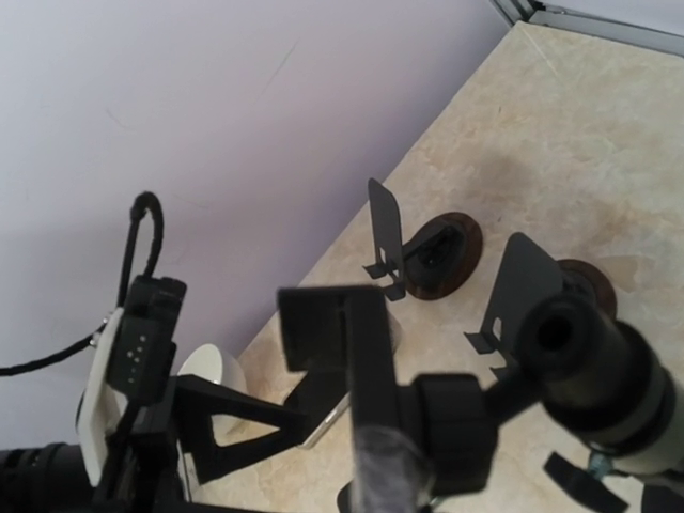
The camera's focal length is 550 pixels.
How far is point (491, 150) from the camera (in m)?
0.543
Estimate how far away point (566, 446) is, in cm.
34.1
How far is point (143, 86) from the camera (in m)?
0.560
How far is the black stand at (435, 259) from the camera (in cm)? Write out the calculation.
Physical span ≈ 9.9 cm
Opposite edges: (373, 236), (471, 273)
Span in pixels = sqrt((471 - 373)^2 + (273 - 236)^2) = 105 px
Depth = focal length * physical span / span in pixels = 550 * 9.9 / 105 = 51.9 cm
